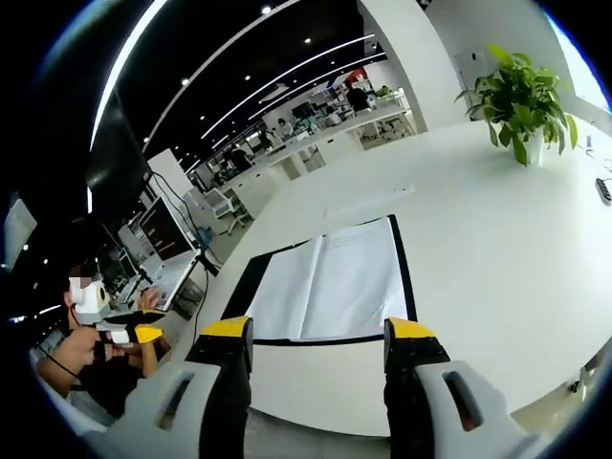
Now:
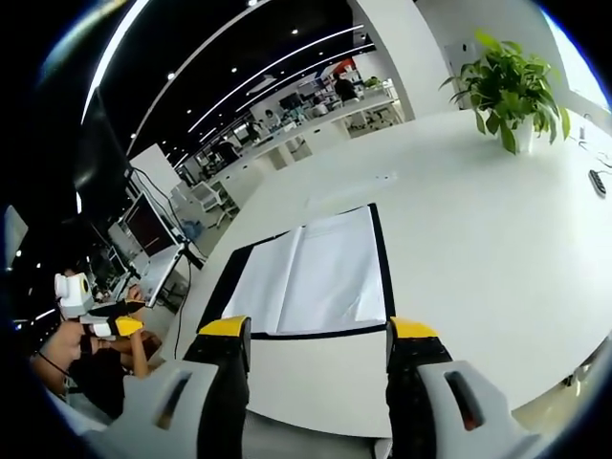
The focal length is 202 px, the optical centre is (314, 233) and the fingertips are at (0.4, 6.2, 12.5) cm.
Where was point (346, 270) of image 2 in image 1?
[369, 279]
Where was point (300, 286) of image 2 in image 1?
[323, 295]
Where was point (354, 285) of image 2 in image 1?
[377, 294]
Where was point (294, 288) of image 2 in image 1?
[316, 296]
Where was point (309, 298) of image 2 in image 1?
[332, 307]
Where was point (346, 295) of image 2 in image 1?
[370, 304]
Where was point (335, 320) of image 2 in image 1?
[359, 327]
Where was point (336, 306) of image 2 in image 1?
[359, 314]
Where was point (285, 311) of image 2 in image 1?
[308, 318]
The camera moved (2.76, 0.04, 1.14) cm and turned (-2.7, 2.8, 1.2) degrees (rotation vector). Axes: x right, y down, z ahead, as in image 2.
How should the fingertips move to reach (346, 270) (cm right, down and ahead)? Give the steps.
Same point in image 1: (369, 279)
Lens distortion: too large to triangulate
Estimated depth ≈ 35.7 cm
Right of the camera ≈ 5.8 cm
Down from the camera ≈ 6.6 cm
Offset = (right, down, depth) − fingertips = (5.8, 6.6, 35.7) − (0.4, 6.2, 12.5) = (5.4, 0.4, 23.2) cm
Between the fingers? no
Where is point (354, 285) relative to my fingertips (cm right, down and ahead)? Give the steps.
Same point in image 1: (377, 294)
Lens distortion: too large to triangulate
Estimated depth ≈ 32.1 cm
Right of the camera ≈ 6.6 cm
Down from the camera ≈ 8.6 cm
Offset = (right, down, depth) − fingertips = (6.6, 8.6, 32.1) − (0.4, 6.2, 12.5) = (6.2, 2.4, 19.6) cm
Between the fingers? no
